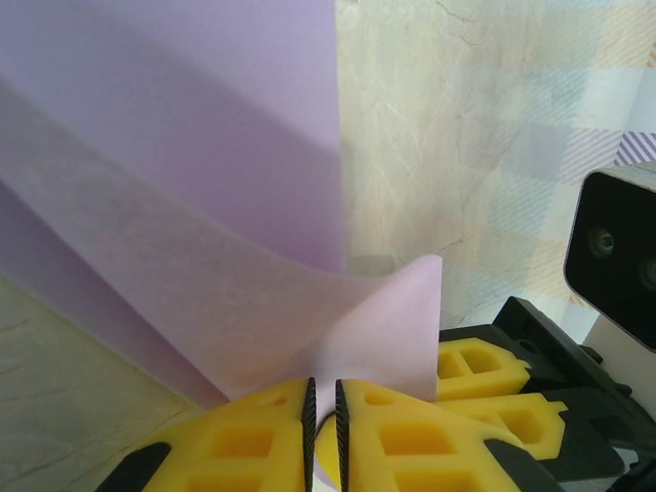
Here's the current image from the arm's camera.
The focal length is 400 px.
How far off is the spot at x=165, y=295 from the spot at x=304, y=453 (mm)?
38 millimeters
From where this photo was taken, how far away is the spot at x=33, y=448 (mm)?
63 millimeters
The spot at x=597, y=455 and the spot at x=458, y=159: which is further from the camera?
the spot at x=458, y=159
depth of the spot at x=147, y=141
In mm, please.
63 millimeters
